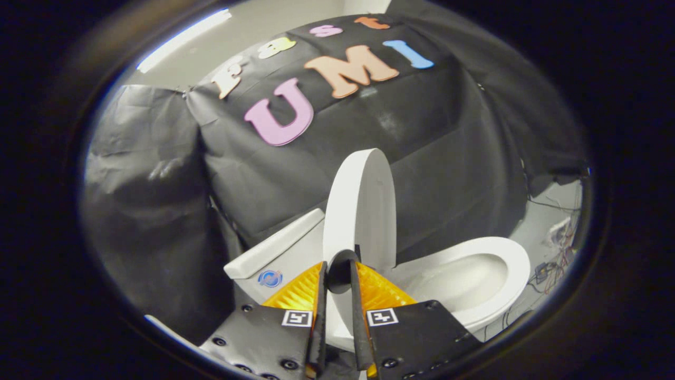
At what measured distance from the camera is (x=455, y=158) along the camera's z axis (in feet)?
1.982

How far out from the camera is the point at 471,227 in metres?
0.621

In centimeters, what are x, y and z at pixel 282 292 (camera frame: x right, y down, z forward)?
(-3.7, 7.0, 9.0)

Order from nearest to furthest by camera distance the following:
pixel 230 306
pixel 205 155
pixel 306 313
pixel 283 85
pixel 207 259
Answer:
pixel 306 313
pixel 230 306
pixel 207 259
pixel 283 85
pixel 205 155

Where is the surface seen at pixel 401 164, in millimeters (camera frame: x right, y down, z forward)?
(233, -146, 638)

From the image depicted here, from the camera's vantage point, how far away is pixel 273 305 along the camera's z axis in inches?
2.95

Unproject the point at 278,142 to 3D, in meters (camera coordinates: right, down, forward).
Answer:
(-0.265, -0.260, 0.657)

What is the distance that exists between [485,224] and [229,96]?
58.16 inches

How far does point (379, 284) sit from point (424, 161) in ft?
2.130

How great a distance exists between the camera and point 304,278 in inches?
4.32

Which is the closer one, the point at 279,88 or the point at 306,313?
the point at 306,313

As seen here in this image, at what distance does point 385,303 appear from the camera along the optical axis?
8.0 cm

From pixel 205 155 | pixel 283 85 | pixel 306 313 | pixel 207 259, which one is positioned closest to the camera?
pixel 306 313

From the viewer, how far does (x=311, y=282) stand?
0.348ft

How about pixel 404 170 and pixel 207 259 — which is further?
pixel 404 170

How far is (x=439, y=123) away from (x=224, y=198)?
1050 mm

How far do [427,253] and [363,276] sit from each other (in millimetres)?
718

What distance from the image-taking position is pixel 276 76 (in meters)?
0.562

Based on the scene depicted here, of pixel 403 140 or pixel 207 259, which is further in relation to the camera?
pixel 403 140

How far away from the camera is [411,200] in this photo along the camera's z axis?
2.156 feet

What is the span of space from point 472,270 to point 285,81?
103.5 centimetres

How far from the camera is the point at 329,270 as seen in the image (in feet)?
0.416

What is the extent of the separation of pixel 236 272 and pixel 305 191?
0.506 m
